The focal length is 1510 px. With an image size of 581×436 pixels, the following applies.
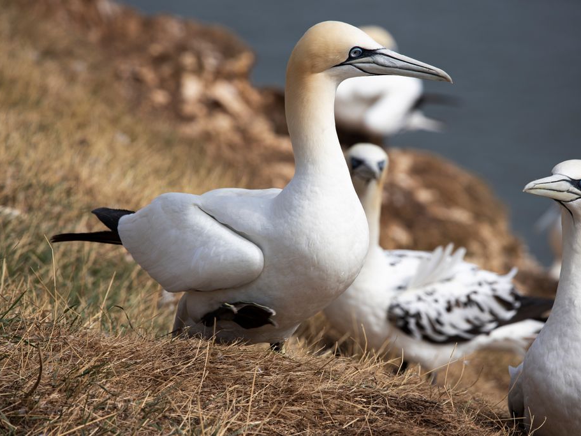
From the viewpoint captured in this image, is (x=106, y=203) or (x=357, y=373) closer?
(x=357, y=373)

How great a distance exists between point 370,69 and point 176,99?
14566 mm

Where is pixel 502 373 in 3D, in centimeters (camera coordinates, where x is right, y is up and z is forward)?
(183, -133, 1302)

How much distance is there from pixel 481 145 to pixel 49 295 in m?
32.1

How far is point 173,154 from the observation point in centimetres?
1586

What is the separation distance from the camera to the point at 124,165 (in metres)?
12.8

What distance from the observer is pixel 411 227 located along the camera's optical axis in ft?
61.3

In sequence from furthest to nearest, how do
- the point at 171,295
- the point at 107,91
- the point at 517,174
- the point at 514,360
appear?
the point at 517,174
the point at 107,91
the point at 514,360
the point at 171,295

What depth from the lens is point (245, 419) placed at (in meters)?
5.54

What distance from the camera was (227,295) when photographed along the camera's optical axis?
6.69 meters

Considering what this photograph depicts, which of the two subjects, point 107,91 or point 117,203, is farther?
point 107,91

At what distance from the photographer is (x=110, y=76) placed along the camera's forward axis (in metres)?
20.2

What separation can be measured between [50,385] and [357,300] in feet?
16.9

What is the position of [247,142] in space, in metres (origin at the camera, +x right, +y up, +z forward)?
(-0.57, 1.00, 20.19)

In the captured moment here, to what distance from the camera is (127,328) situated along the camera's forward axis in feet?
23.0

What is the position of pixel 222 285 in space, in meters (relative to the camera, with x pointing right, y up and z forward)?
(-0.30, -0.29, 6.58)

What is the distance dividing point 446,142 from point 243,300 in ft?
109

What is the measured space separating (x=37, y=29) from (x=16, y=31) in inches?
31.5

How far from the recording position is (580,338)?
21.3 ft

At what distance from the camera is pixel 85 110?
15.5 meters

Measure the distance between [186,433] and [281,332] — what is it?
1.93 metres

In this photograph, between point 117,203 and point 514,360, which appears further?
point 514,360

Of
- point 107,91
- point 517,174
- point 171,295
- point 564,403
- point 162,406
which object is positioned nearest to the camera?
point 162,406
